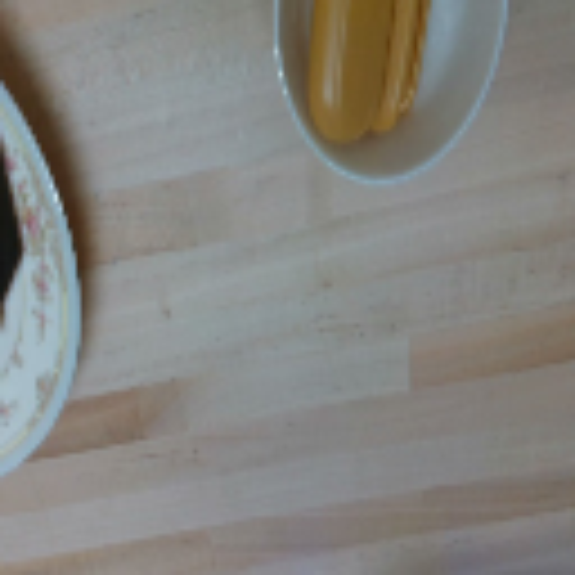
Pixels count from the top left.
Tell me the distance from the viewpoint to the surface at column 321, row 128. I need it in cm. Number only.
30.5

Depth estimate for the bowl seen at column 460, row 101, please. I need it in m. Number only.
0.304

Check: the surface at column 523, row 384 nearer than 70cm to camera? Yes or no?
Yes.

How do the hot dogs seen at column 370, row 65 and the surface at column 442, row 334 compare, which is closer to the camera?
hot dogs seen at column 370, row 65

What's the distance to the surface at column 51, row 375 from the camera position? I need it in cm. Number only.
37.2

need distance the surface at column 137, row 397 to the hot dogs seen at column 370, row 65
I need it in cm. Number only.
23.5

